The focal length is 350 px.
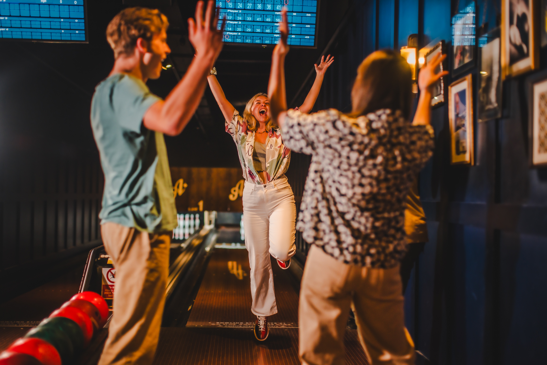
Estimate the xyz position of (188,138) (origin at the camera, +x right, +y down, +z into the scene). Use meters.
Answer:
(-2.79, -1.45, 11.55)

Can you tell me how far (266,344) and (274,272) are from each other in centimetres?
301

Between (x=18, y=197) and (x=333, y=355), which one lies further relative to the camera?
(x=18, y=197)

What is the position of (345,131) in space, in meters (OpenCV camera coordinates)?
(0.22, -0.15, 1.05)

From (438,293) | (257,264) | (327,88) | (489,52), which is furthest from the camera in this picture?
(327,88)

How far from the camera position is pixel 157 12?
4.20 feet

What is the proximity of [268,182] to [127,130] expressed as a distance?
1.43 meters

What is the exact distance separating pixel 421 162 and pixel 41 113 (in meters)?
6.62

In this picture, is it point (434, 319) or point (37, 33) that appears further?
point (37, 33)

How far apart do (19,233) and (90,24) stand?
3068 millimetres

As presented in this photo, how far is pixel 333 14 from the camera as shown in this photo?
4.45 metres

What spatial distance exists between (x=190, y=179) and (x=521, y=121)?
10796 mm

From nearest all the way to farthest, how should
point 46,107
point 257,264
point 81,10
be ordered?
point 257,264
point 81,10
point 46,107

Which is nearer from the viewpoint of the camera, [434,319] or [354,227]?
[354,227]

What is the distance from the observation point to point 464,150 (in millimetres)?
1787

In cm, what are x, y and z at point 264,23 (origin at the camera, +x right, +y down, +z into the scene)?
(-8, -150, 331)

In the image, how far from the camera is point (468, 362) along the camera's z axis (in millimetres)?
1727

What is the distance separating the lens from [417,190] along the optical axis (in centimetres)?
207

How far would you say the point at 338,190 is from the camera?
113cm

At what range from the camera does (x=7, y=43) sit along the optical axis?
4.08m

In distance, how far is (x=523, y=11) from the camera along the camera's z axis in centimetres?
137

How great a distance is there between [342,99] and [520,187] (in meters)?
2.66

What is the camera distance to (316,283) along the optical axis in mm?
1157
